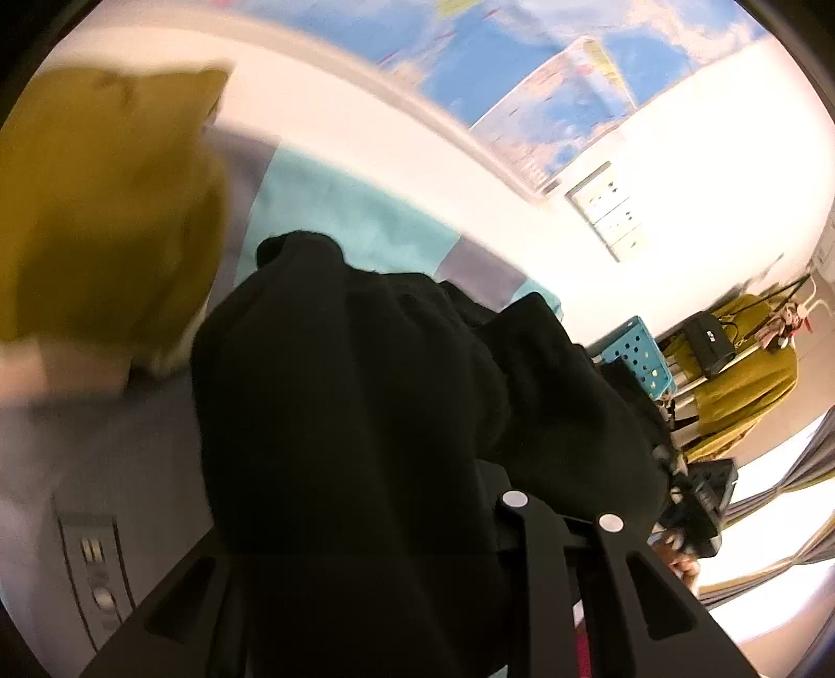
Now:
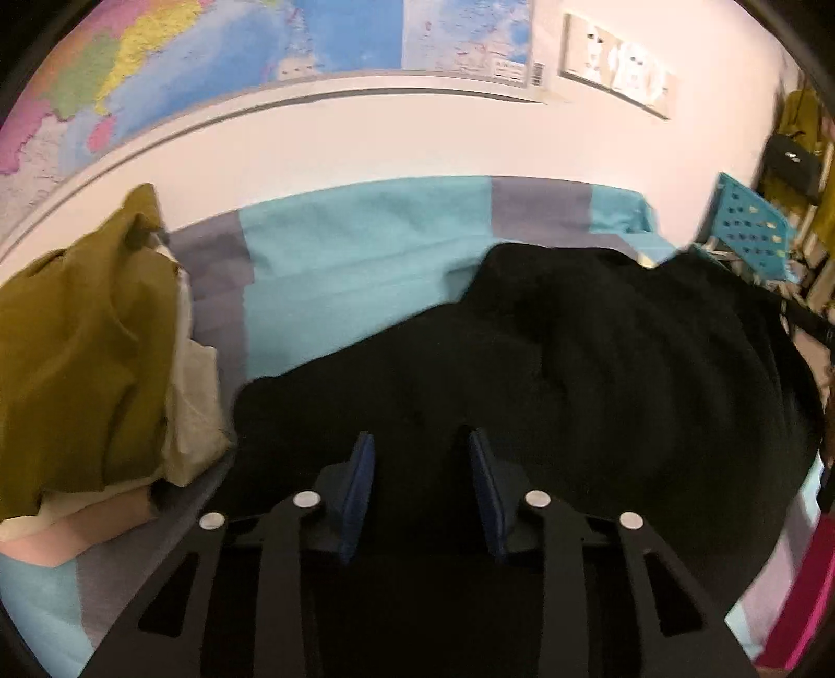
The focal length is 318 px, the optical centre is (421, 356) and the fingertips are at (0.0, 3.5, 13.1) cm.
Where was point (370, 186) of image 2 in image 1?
[379, 192]
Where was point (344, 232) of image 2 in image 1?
[339, 214]
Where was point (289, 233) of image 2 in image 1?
[300, 190]
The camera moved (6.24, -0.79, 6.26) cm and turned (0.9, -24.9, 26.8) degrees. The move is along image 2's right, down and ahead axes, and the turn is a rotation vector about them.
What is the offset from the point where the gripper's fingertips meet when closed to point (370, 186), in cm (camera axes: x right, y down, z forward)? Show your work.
In image 1: (379, 192)
Lens distortion: too large to triangulate
Estimated depth ≈ 27.0 cm
Right of the camera ≈ -4.9 cm
Down from the camera ≈ -16.2 cm
From the fingertips = (right, down, depth) - fingertips = (-4.9, -16.2, 27.0) - (0.0, 3.5, 13.1) = (-4.9, -19.7, 13.9) cm
Would the fingertips close on that exact spot? no
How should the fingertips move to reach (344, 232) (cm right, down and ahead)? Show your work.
In image 1: (339, 214)
Lens distortion: too large to triangulate
Estimated depth ≈ 27.8 cm
Right of the camera ≈ -7.3 cm
Down from the camera ≈ -11.7 cm
From the fingertips = (right, down, depth) - fingertips = (-7.3, -11.7, 27.8) - (0.0, 3.5, 13.1) = (-7.3, -15.2, 14.7) cm
Would the fingertips close on that exact spot? no
